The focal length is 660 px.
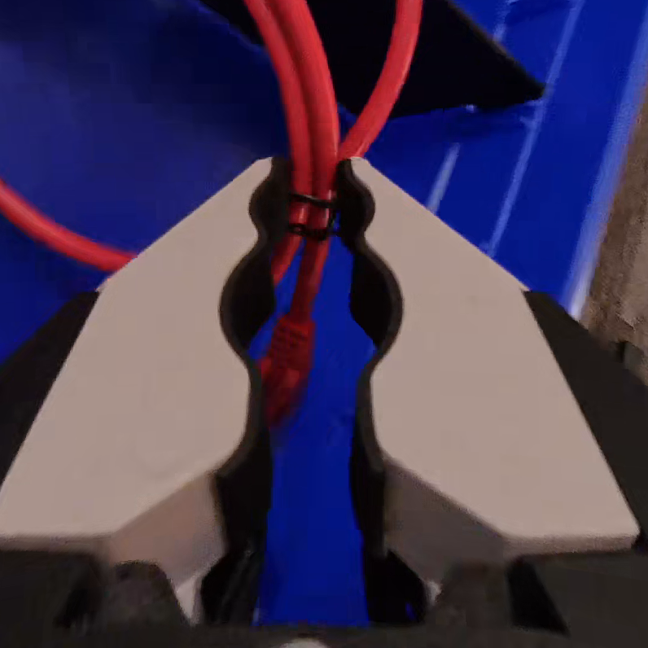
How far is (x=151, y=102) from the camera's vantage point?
19.3 centimetres

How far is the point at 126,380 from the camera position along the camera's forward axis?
0.081 meters

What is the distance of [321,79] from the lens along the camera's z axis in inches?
5.17

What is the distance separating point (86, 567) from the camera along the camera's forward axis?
6.5 cm

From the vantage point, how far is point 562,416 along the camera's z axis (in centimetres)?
7.9

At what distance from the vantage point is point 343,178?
0.405 feet

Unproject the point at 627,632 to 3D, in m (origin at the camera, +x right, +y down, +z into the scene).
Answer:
(0.026, 0.025, 0.061)

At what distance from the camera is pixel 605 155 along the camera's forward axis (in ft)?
0.514

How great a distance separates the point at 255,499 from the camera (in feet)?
0.263

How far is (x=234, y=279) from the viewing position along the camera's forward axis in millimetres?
96
